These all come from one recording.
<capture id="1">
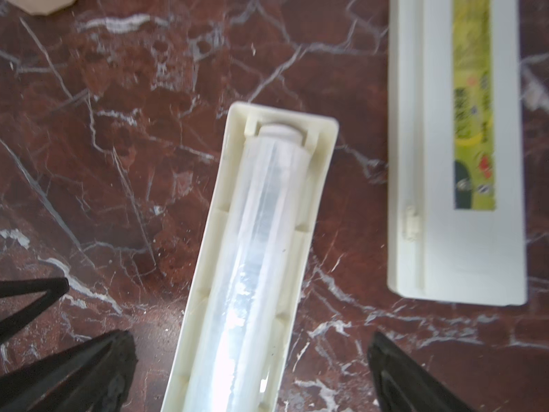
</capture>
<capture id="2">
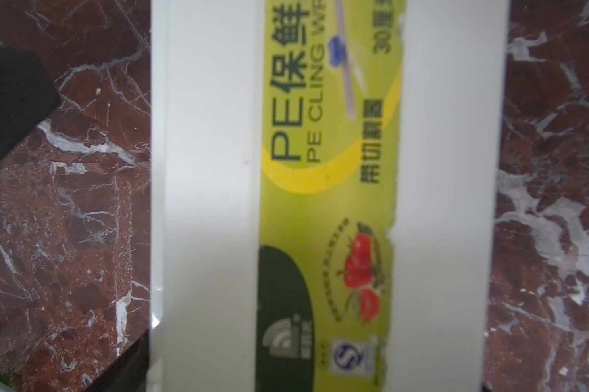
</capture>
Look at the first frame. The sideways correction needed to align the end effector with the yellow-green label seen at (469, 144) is nineteen centimetres right.
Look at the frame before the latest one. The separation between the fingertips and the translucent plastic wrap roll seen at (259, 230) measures nine centimetres.
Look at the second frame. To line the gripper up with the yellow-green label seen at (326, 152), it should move one centimetre right and seven centimetres up.
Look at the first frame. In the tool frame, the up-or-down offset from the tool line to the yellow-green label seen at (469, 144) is four centimetres up.
